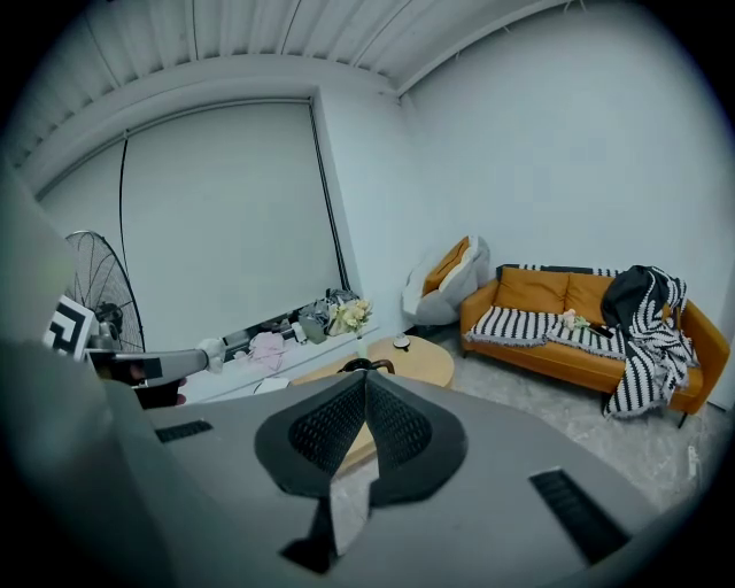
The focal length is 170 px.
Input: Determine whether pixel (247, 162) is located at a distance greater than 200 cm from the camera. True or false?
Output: False
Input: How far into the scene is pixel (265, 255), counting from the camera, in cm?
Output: 113.8 cm
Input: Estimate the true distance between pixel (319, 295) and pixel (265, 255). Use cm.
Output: 53.3 cm
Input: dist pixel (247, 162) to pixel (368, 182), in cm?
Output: 93.8 cm
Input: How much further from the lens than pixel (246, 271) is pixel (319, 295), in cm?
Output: 35.6 cm
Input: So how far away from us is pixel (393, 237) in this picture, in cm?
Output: 143.1 cm
